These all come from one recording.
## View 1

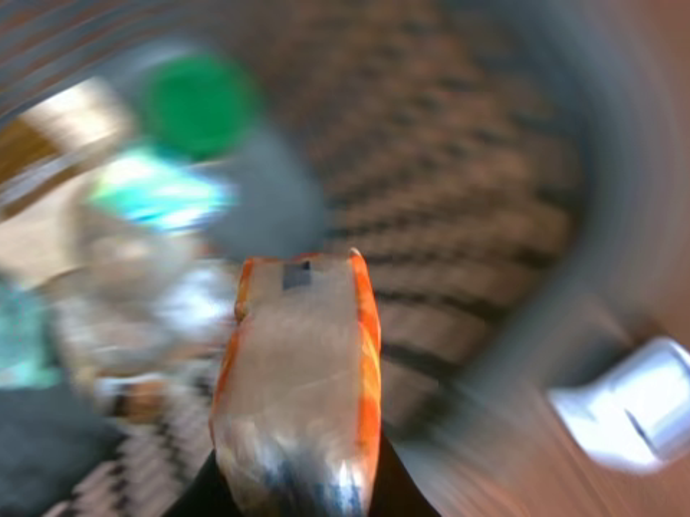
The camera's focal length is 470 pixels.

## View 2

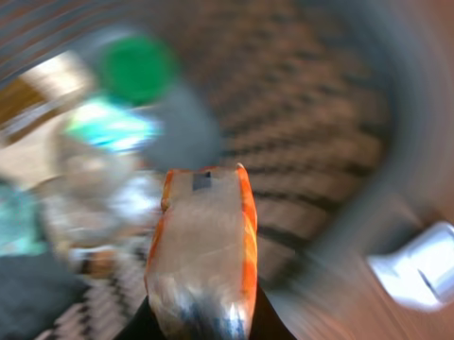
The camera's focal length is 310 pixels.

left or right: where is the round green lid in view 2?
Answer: left
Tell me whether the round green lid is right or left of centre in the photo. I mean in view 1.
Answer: left
